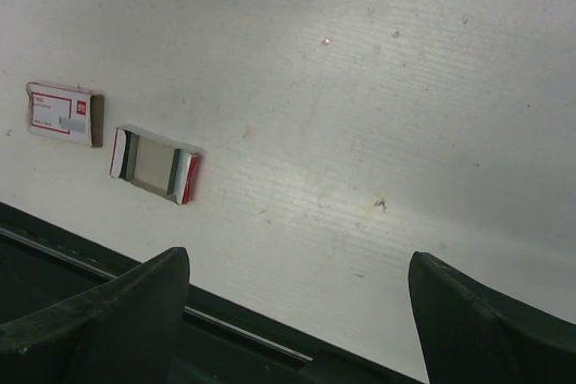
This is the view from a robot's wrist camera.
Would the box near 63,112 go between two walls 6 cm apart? yes
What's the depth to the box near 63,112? 0.323 m
